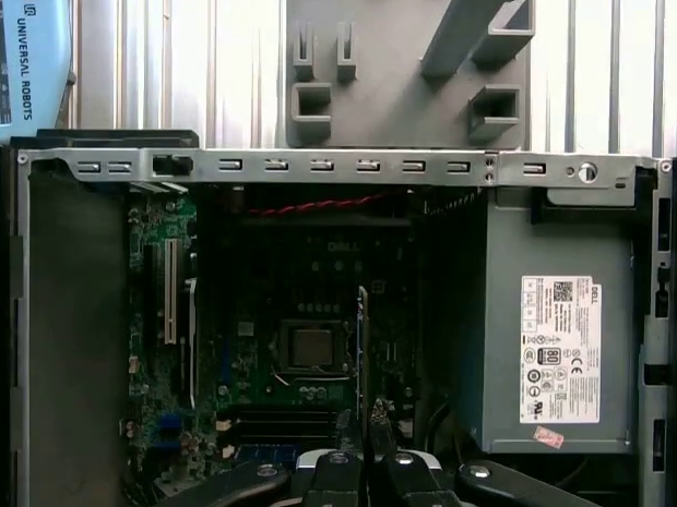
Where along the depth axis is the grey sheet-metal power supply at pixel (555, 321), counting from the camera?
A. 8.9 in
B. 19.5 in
A
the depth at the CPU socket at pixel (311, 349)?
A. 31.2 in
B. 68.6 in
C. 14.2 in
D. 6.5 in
C
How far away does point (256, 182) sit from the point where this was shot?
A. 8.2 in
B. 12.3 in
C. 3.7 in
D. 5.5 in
A
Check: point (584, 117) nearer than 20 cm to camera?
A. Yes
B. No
B
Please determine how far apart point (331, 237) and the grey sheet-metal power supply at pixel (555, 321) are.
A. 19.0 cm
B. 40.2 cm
A
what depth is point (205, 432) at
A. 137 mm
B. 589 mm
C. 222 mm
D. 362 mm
D
